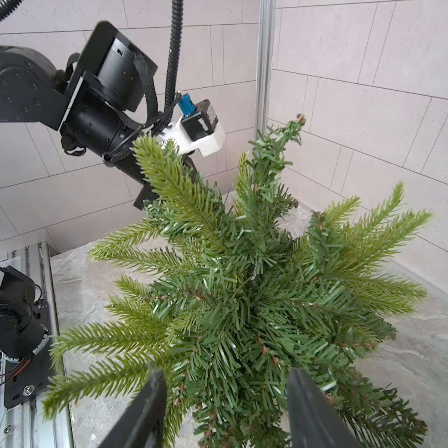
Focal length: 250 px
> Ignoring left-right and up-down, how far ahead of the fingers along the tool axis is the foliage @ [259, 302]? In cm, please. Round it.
10 cm
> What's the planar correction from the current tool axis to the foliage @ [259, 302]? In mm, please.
right by 25 mm, down by 49 mm
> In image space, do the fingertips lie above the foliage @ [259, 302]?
no
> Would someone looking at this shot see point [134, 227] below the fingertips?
no
